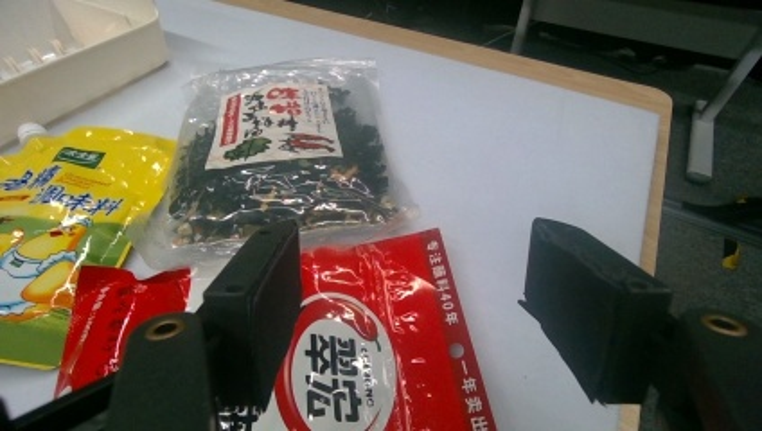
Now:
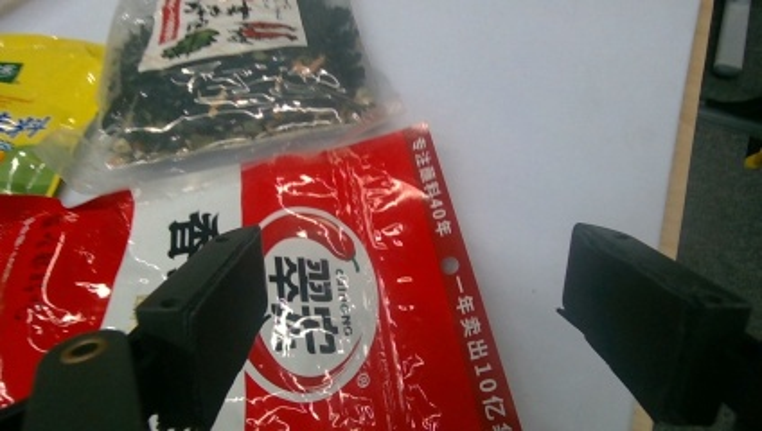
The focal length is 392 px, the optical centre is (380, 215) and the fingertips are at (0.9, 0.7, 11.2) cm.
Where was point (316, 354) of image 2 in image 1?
[342, 422]
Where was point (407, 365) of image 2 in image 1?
out of view
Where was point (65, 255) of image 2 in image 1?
[134, 321]
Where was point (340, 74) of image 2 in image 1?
[369, 182]
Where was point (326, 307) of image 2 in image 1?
[352, 381]
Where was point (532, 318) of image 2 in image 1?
[524, 400]
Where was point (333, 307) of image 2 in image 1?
[358, 381]
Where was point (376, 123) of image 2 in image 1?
[397, 225]
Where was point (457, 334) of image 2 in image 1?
[462, 411]
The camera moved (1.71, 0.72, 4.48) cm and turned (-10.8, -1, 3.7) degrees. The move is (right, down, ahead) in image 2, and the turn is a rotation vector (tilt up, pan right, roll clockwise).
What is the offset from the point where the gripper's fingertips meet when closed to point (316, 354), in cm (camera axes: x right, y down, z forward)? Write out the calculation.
Match in image 1: (342, 422)
Lens distortion: small
Corrected for the turn = (342, 422) rotated by (10.8, 1, -3.7) degrees = (362, 337)
Shift in x = 362 − 316 = 46 px
Pixels from centre = 362 − 380 = -18 px
Depth = (focal length × move right − pixels from centre × move ahead) / shift = (392 × 1.71 − (-18) × 4.48) / 46 = (670.32 − (-80.64)) / 46 = 750.96 / 46 = 16.3 cm
Right of the camera = (x − centre x) × depth / focal length = (316 − 380) × 16.3 / 392 = -2.7 cm
Down from the camera = (y − centre y) × depth / focal length = (354 − 215) × 16.3 / 392 = 5.8 cm
Offset = (right, down, depth) − fingertips = (-2.7, 5.8, 16.3) − (0.9, 0.7, 11.2) = (-3.6, 5.1, 5.1) cm
Between the fingers? no
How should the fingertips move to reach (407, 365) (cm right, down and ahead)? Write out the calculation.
Match in image 1: out of view, so can't triangulate
Depth by eye ≈ 15.6 cm
Right of the camera = (x − centre x) × depth / focal length = (407 − 380) × 15.6 / 392 = 1.1 cm
Down from the camera = (y − centre y) × depth / focal length = (365 − 215) × 15.6 / 392 = 6.0 cm
Offset = (right, down, depth) − fingertips = (1.1, 6.0, 15.6) − (0.9, 0.7, 11.2) = (0.2, 5.3, 4.4) cm
Between the fingers? no
